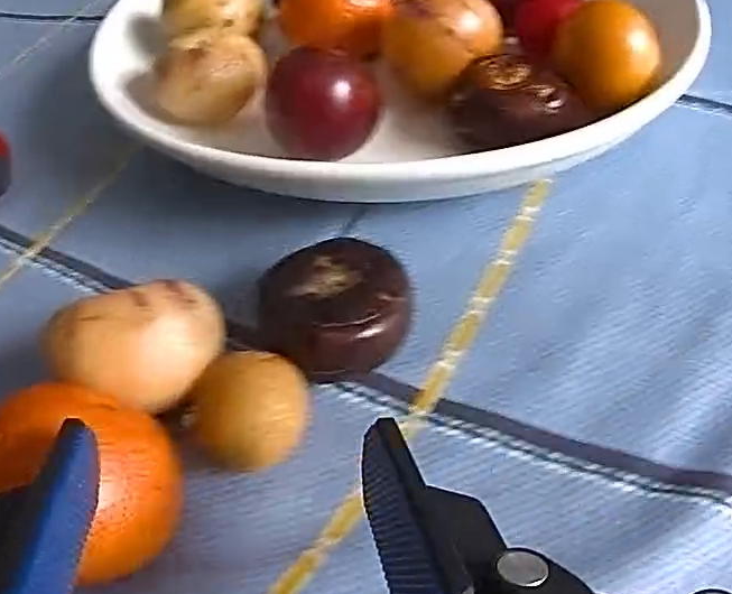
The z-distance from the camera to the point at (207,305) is 0.168 meters.
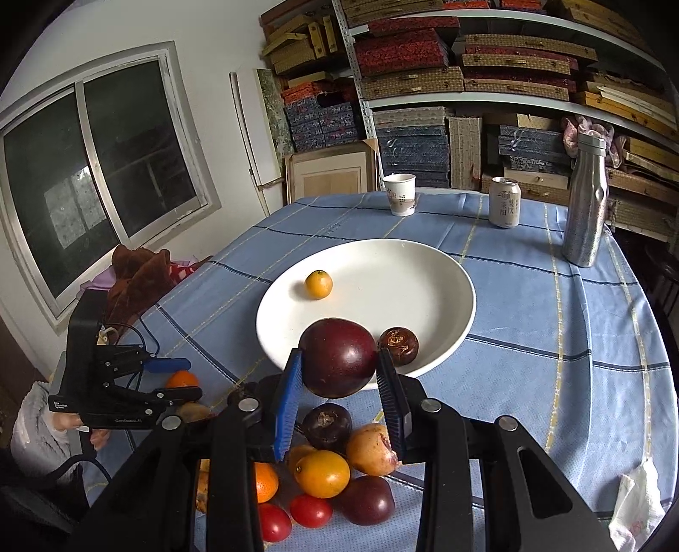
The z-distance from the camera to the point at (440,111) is 1.071 meters.
